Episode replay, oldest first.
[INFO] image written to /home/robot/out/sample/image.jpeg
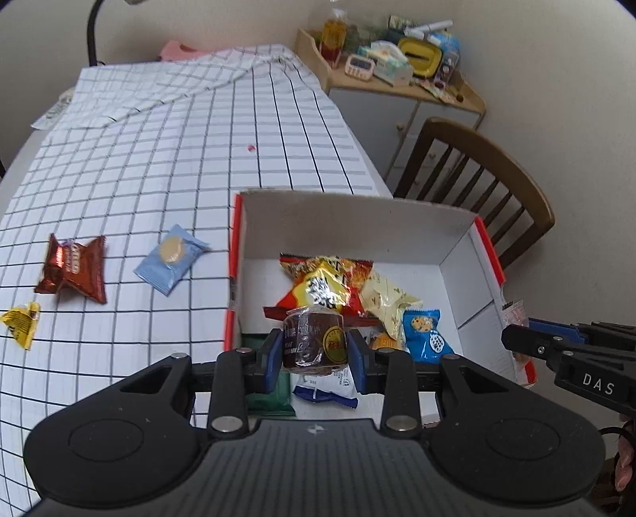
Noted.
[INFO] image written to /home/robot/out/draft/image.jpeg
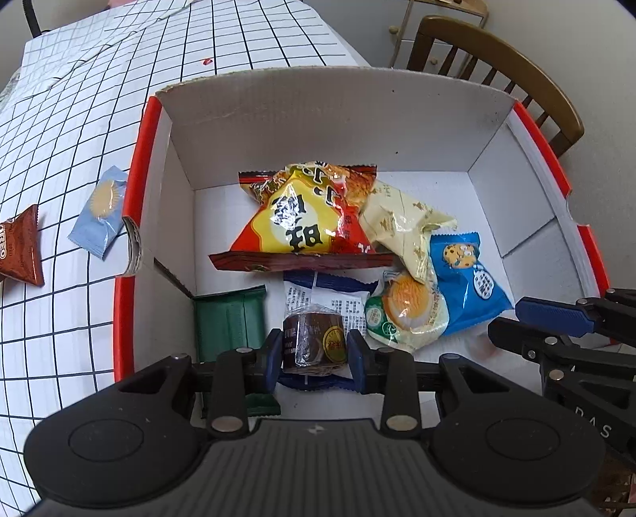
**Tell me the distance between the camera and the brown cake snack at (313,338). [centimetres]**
Approx. 14.0 centimetres.

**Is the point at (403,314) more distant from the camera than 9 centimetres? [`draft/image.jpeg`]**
Yes.

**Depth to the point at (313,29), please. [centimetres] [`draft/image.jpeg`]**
Approx. 37.5 centimetres.

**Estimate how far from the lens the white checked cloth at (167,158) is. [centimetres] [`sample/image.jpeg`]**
Approx. 44.1 centimetres.

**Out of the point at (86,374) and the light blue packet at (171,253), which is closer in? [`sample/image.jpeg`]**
The point at (86,374).

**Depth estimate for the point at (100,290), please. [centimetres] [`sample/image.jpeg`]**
Approx. 28.8 centimetres.

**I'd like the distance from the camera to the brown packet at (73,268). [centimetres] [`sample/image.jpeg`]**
Approx. 25.8 centimetres.

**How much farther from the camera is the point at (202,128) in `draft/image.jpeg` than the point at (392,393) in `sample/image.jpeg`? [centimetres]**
10.8 centimetres.

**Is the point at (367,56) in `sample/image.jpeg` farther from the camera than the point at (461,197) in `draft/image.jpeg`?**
Yes.

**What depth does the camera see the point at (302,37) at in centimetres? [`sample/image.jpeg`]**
Approx. 72.7 centimetres.

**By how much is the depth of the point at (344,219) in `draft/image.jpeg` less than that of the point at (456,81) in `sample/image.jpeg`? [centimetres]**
69.0 centimetres.

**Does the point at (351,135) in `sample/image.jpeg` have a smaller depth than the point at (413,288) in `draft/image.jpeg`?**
No.

